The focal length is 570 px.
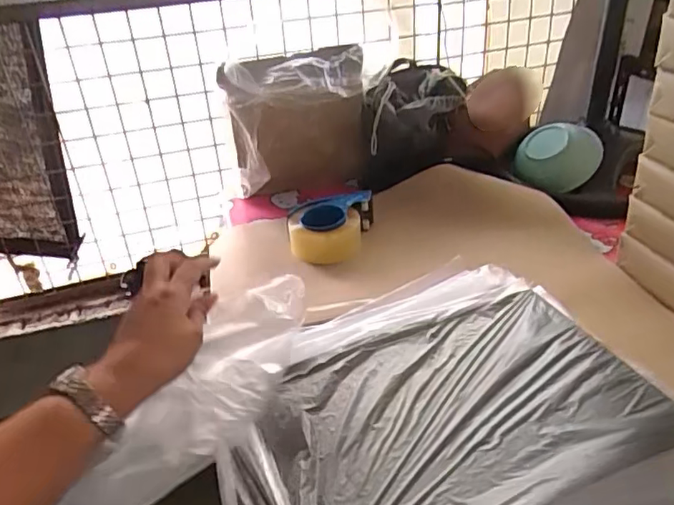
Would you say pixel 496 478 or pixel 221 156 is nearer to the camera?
pixel 496 478

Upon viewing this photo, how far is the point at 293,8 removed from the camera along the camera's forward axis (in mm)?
1072

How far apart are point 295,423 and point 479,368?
20.1 cm

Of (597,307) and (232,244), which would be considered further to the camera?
(232,244)

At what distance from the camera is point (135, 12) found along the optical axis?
0.956m

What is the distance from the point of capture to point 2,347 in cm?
114.2

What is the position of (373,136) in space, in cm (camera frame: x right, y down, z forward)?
(7.1, -22.3, 108.9)

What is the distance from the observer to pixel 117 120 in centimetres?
105.6

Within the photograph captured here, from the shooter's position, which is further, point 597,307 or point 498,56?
point 498,56

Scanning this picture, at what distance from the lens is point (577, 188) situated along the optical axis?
103.3 cm

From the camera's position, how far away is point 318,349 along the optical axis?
0.623m

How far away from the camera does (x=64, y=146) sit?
1060 millimetres

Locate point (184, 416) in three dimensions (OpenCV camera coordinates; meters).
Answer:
(-0.144, 0.155, 0.535)

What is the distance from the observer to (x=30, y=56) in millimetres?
1006

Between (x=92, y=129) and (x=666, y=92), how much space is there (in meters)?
0.930

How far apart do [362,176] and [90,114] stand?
52.7 cm

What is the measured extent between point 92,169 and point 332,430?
793 mm

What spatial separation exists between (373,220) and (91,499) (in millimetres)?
681

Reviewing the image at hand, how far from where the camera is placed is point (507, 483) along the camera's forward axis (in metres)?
0.470

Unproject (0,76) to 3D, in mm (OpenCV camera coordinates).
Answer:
(-614, -320, 1035)

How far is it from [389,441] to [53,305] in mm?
931

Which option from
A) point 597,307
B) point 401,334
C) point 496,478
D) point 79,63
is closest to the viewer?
point 496,478

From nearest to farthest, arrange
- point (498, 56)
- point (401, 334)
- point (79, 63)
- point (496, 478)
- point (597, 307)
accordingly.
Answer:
point (496, 478)
point (401, 334)
point (597, 307)
point (79, 63)
point (498, 56)
